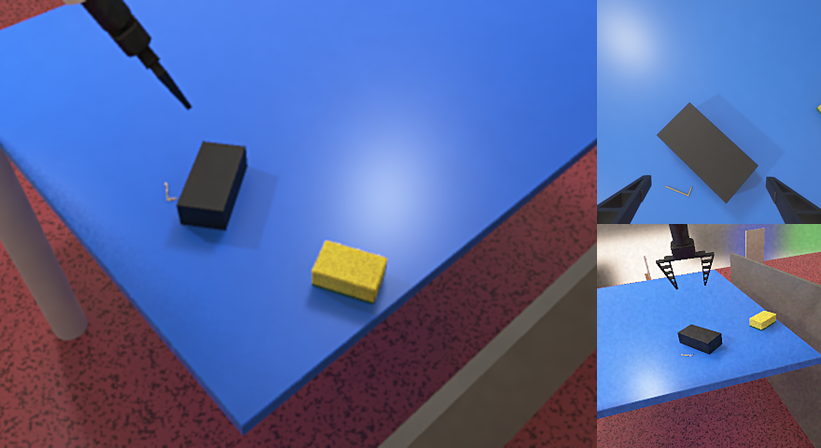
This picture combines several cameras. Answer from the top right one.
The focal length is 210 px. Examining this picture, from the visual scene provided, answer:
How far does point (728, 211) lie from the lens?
356 millimetres

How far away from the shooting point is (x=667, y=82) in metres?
0.41

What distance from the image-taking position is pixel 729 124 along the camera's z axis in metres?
0.39

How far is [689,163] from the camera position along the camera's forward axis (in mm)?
328

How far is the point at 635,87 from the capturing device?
1.344 ft

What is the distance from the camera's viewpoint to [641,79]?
0.41 m

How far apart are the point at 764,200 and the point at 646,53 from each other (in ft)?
1.17

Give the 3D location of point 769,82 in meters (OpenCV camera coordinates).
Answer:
(0.121, -0.058, 0.416)

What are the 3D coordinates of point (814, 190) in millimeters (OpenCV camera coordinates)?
(184, 137, 366)

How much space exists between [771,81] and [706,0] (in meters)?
0.23

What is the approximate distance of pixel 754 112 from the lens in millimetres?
400

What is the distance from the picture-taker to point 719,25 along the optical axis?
1.465ft

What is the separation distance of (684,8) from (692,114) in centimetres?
25.4

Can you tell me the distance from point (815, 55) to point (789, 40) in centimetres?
6.0

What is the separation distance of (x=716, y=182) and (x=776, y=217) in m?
0.13

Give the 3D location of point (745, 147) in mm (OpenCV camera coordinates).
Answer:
(67, 64, 384)

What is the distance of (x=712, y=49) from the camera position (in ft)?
1.42
